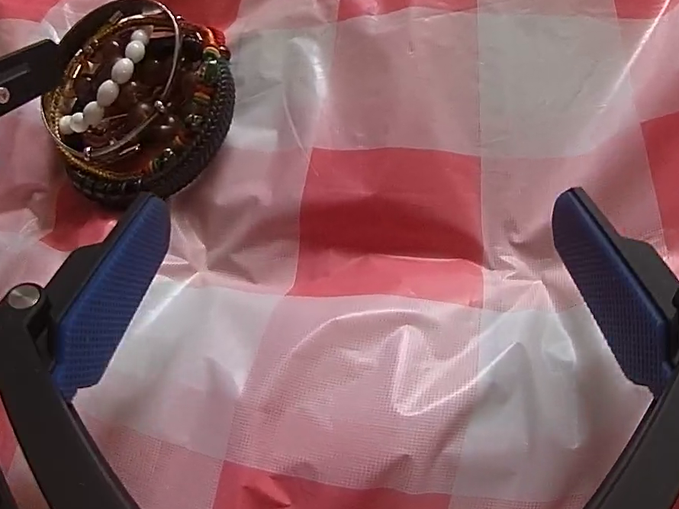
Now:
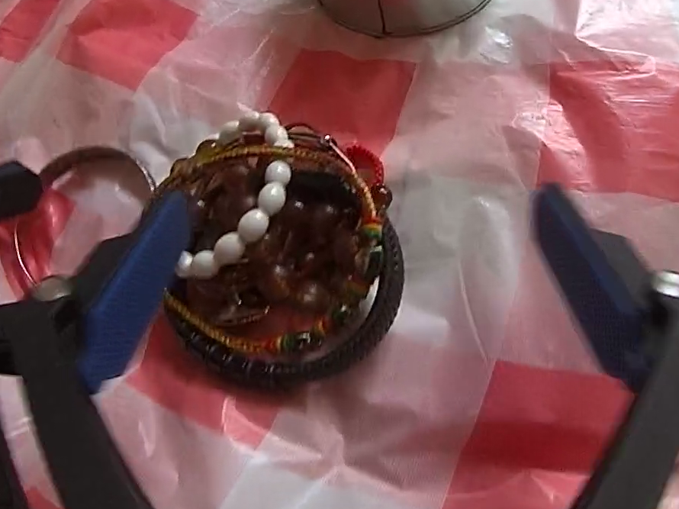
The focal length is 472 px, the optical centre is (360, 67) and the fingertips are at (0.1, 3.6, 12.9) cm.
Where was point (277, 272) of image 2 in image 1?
[142, 108]
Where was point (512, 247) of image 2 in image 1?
[320, 67]
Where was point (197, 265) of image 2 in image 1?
[75, 120]
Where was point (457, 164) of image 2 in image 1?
[278, 20]
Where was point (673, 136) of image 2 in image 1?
out of view
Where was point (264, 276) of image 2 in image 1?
[134, 116]
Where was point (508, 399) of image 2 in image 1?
[325, 178]
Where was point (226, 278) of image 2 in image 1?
[108, 127]
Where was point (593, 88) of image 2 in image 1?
out of view
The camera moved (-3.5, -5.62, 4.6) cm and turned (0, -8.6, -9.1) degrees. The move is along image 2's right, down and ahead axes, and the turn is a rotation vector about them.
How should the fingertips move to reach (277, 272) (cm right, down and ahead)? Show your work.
Match in image 1: (142, 108)
Lens distortion: too large to triangulate
Depth ≈ 12.8 cm
Right of the camera ≈ -2.5 cm
Down from the camera ≈ 6.0 cm
Offset = (right, down, depth) − fingertips = (-2.5, 6.0, 12.8) − (0.1, 3.6, 12.9) = (-2.6, 2.4, -0.1) cm
Between the fingers? no
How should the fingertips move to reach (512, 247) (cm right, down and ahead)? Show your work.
Match in image 1: (320, 67)
Lens distortion: too large to triangulate
Depth ≈ 13.3 cm
Right of the camera ≈ 4.7 cm
Down from the camera ≈ 5.6 cm
Offset = (right, down, depth) − fingertips = (4.7, 5.6, 13.3) − (0.1, 3.6, 12.9) = (4.6, 2.0, 0.4) cm
Between the fingers? no
